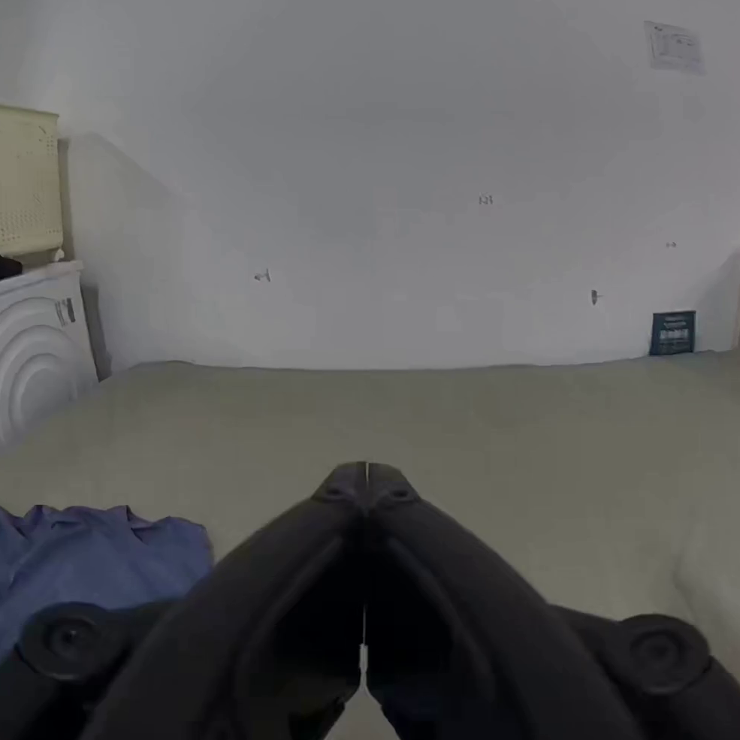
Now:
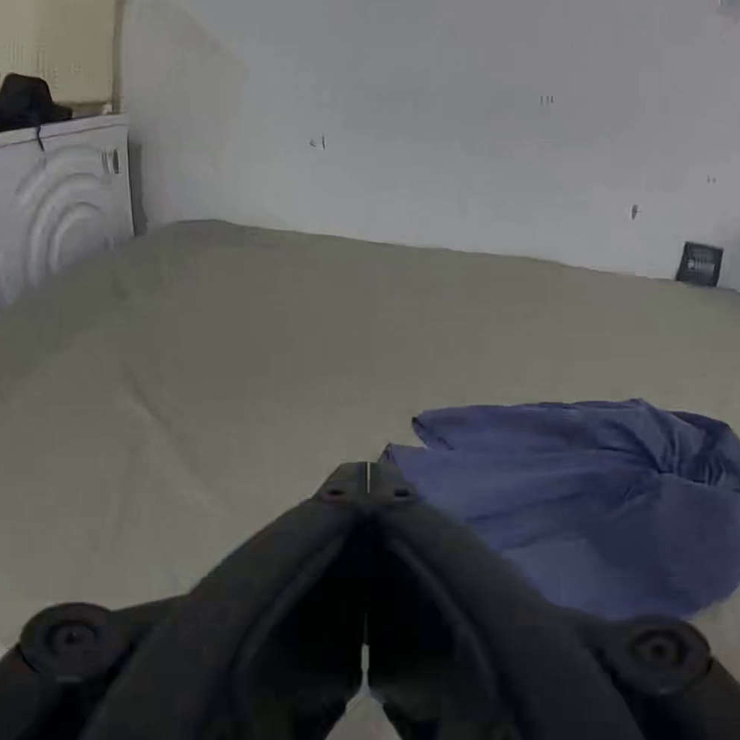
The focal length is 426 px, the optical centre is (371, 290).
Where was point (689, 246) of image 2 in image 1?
[659, 317]
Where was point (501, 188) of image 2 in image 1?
[452, 298]
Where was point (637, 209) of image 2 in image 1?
[597, 294]
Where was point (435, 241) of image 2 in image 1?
[392, 361]
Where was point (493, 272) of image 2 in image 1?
[451, 390]
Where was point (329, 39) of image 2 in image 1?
[261, 170]
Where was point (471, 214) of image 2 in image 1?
[425, 329]
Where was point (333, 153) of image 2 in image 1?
[279, 285]
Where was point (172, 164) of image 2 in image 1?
[128, 306]
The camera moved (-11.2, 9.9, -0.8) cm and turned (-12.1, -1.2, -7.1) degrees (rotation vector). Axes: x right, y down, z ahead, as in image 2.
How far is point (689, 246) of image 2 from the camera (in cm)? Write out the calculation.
In image 1: (659, 317)
Lens distortion: too large to triangulate
Depth ~ 114.2 cm
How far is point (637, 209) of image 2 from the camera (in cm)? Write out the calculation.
In image 1: (597, 294)
Lens distortion: too large to triangulate
Depth ~ 113.2 cm
